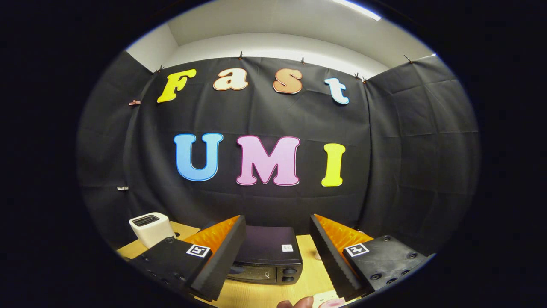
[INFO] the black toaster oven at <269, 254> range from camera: 29.6 centimetres
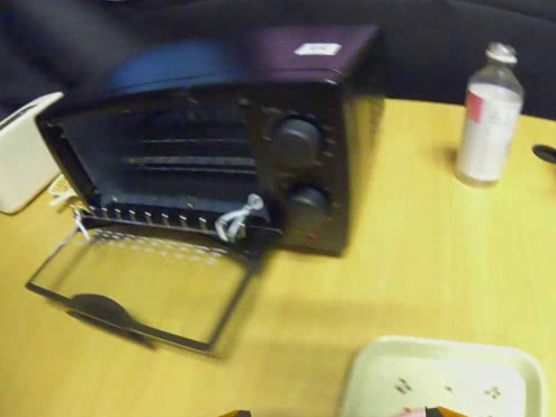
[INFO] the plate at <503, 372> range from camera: 21.8 centimetres
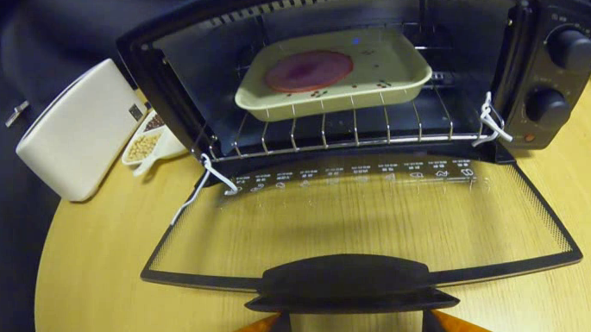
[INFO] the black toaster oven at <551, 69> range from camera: 13.1 centimetres
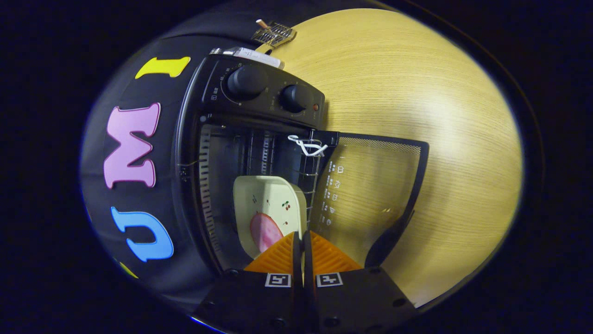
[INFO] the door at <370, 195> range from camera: 18.9 centimetres
